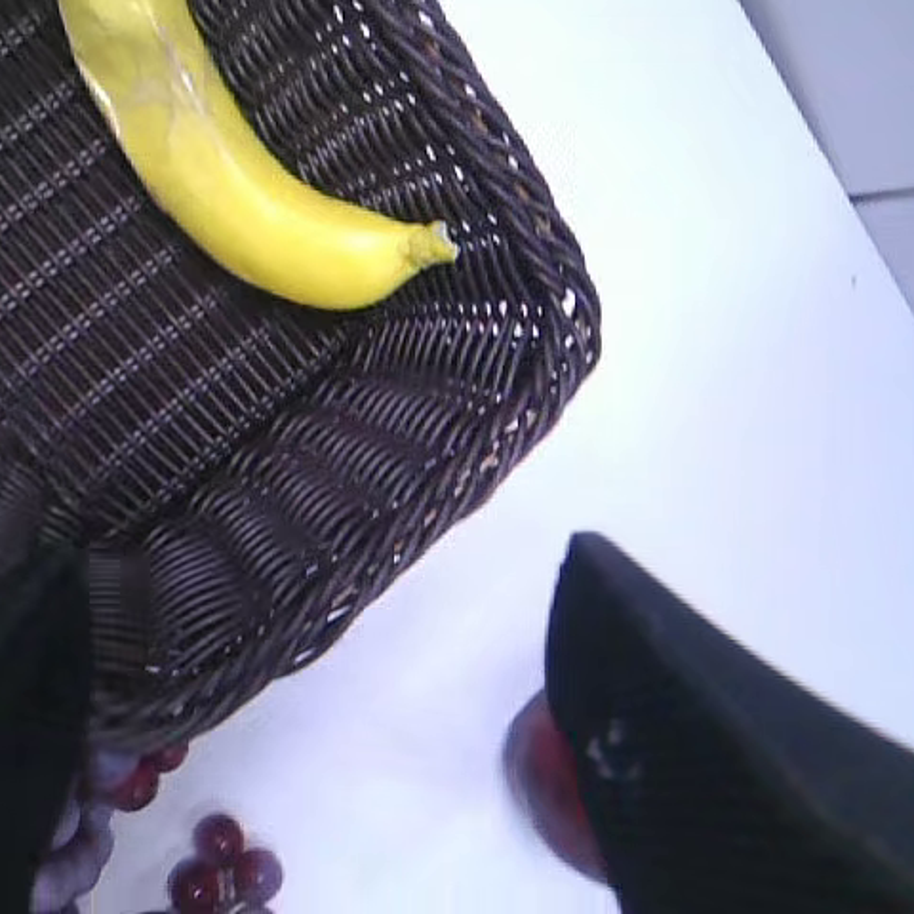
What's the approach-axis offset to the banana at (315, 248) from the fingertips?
roughly 159 millimeters

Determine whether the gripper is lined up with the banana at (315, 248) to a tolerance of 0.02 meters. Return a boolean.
true

